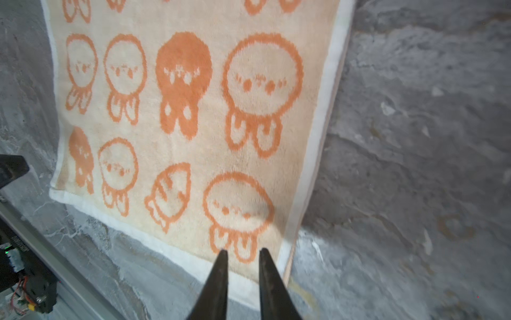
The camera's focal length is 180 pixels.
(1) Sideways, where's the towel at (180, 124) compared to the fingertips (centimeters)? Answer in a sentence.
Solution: The off-center distance of the towel at (180, 124) from the gripper centerline is 4.5 cm to the left.
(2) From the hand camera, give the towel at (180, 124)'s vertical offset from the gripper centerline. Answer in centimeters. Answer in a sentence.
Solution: In the eye-in-hand camera, the up/down gap between the gripper's aim and the towel at (180, 124) is 4.9 cm up.
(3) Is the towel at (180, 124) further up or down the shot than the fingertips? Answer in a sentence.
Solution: The towel at (180, 124) is further up in the shot.
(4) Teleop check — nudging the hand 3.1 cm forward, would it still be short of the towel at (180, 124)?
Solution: yes
